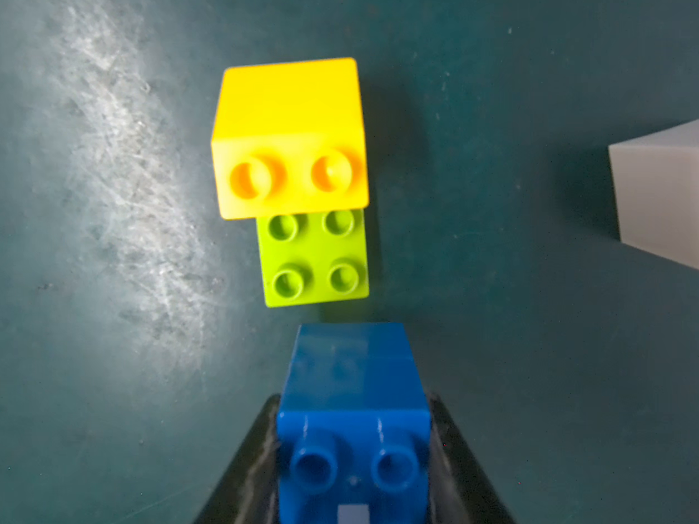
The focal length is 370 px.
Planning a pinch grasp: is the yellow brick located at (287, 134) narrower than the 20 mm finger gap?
no
